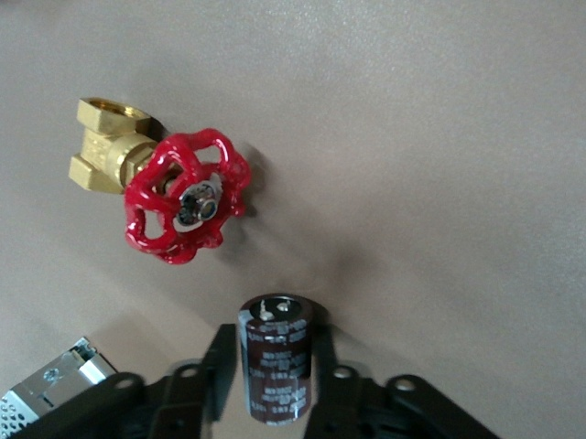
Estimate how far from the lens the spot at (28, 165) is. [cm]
18.0 centimetres
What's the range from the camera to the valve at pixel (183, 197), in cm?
11.8 centimetres
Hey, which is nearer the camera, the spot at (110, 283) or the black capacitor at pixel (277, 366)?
the black capacitor at pixel (277, 366)
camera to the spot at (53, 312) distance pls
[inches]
8.1 inches
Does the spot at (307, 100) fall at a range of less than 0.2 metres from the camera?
yep
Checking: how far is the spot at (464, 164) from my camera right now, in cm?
12.6 centimetres
